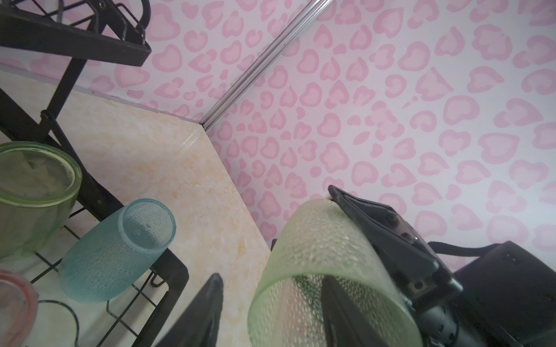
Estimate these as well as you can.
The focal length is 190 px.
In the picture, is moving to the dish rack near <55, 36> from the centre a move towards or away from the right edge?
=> away from
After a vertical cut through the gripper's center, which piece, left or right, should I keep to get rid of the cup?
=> right
